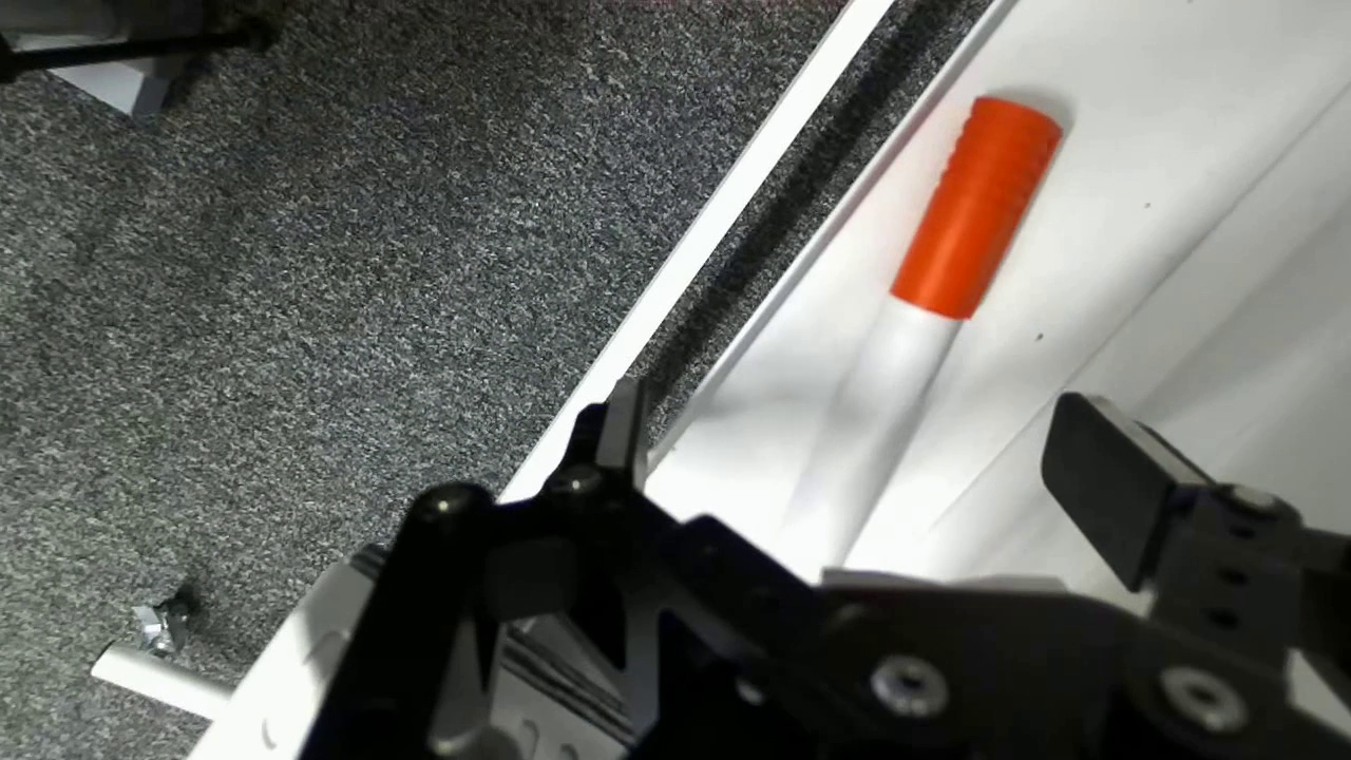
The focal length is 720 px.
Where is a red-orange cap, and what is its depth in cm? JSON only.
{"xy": [1010, 133], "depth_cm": 14.4}
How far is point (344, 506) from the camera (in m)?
0.925
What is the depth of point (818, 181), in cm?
82.0
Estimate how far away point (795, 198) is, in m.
0.825
